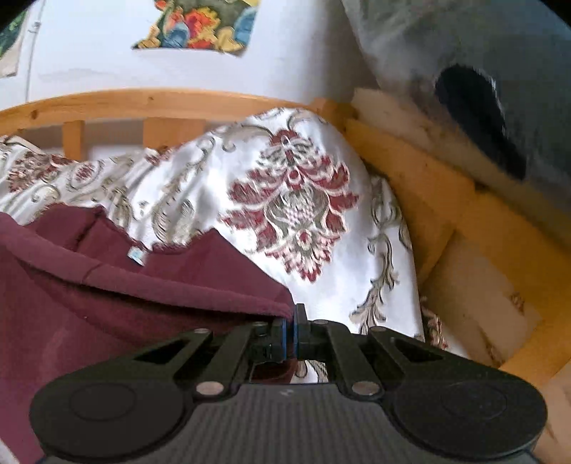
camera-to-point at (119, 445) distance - 3.1 cm.
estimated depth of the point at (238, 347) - 7.7 cm.
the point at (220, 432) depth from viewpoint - 4.1 cm.
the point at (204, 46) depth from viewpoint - 39.1 cm.
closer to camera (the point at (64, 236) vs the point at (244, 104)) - The point at (64, 236).
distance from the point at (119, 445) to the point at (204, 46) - 58.3 cm.
